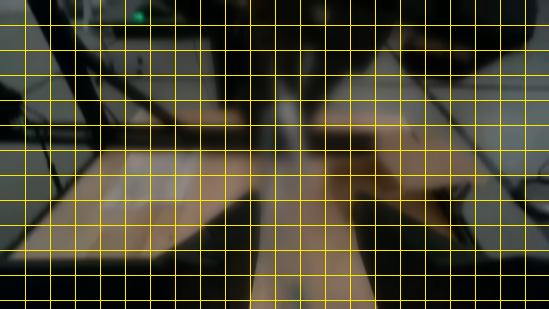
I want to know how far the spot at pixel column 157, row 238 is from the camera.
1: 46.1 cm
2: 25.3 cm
1
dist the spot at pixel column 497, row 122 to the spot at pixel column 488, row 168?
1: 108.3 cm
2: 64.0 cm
2
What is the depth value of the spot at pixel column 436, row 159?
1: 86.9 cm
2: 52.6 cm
2
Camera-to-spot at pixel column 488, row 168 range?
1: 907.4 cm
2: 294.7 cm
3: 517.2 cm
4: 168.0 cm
4
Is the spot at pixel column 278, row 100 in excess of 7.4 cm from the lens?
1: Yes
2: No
1
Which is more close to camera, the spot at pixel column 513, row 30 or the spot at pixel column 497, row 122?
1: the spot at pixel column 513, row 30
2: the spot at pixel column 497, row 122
1
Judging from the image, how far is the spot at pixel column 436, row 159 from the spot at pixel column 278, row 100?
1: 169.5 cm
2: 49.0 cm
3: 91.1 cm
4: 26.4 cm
2
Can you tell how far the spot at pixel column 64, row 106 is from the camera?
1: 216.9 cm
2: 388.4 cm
1
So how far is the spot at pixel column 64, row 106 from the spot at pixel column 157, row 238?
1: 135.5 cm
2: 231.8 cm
2
